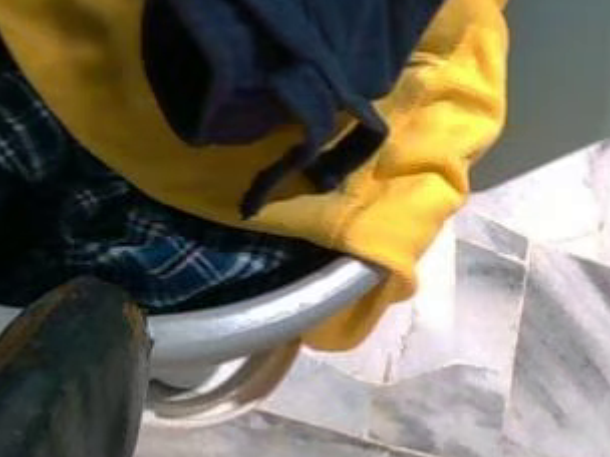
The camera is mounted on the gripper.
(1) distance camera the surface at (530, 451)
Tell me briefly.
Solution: From the viewpoint of this photo, the surface at (530, 451) is 40.2 in away.
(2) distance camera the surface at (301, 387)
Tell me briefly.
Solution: From the viewpoint of this photo, the surface at (301, 387) is 36.0 in away.
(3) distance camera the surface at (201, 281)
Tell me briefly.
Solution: From the viewpoint of this photo, the surface at (201, 281) is 11.2 in away.
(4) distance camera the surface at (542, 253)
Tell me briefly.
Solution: From the viewpoint of this photo, the surface at (542, 253) is 45.4 in away.
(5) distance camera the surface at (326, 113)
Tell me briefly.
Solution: From the viewpoint of this photo, the surface at (326, 113) is 9.6 in away.
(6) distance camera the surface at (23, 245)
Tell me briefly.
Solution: From the viewpoint of this photo, the surface at (23, 245) is 10.4 in away.
